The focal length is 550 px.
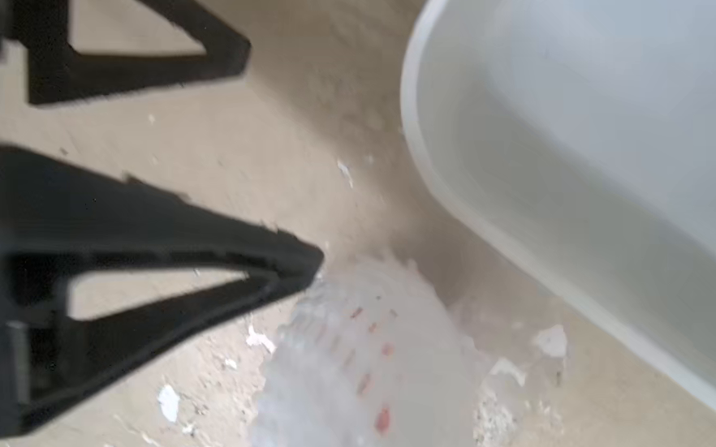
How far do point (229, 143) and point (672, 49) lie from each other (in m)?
0.202

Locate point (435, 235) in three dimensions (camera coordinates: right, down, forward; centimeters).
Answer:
(3.6, 0.6, 25.5)

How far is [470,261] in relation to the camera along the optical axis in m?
0.251

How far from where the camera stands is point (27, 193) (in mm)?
91

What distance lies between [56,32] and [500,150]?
0.177m

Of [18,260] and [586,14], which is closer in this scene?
[18,260]

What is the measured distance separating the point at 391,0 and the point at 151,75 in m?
0.117

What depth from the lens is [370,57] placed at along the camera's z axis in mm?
262

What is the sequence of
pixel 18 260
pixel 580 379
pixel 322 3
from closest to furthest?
pixel 18 260
pixel 580 379
pixel 322 3

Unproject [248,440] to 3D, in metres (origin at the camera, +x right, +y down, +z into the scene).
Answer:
(-0.055, 0.103, 0.270)

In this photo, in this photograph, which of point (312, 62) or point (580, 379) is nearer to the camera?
point (580, 379)

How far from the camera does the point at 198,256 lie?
117 mm

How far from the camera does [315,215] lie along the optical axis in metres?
0.266

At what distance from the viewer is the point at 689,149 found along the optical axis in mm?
233

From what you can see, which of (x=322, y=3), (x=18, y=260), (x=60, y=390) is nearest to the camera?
(x=18, y=260)

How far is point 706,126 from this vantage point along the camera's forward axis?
0.232 meters

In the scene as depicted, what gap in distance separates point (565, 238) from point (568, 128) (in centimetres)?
4.4

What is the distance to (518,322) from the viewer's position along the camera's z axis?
0.809 ft

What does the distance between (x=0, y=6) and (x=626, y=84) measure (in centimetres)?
22.6

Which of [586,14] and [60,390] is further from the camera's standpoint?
[586,14]

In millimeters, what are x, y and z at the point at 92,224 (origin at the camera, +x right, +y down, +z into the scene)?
(-47, 0, 97)

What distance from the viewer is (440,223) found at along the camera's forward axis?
254 millimetres

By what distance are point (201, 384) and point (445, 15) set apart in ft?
0.651
